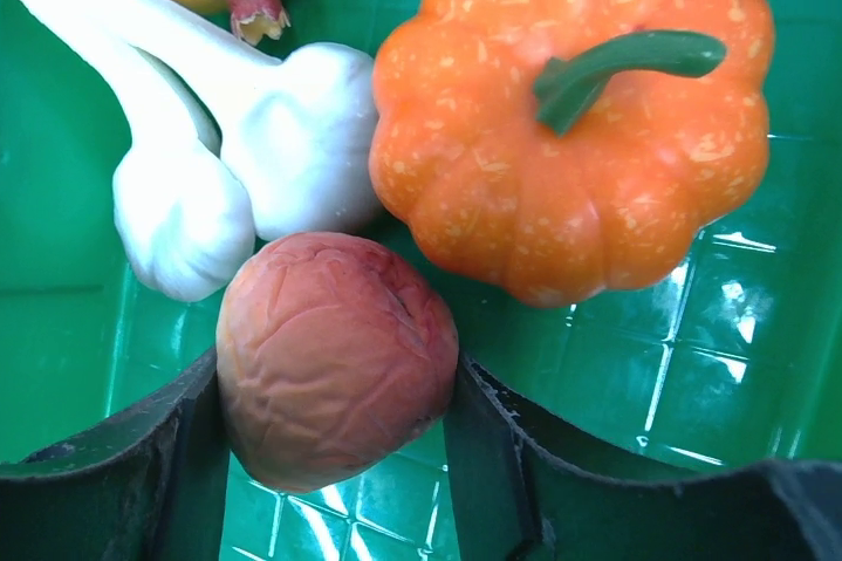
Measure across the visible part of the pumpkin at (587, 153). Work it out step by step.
True span ≈ 7.2 cm
Opposite edges: (371, 153), (767, 153)
Span in pixels = 767 − 371 = 396 px
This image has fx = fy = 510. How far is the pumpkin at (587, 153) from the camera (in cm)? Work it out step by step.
Distance = focal length × true span / span in pixels = 510 × 7.2 / 396 = 9.3 cm
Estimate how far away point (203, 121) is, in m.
0.160
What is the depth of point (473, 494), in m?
0.097
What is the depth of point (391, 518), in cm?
16.3
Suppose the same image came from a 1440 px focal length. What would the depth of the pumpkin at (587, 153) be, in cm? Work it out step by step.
Distance = focal length × true span / span in pixels = 1440 × 7.2 / 396 = 26.2 cm
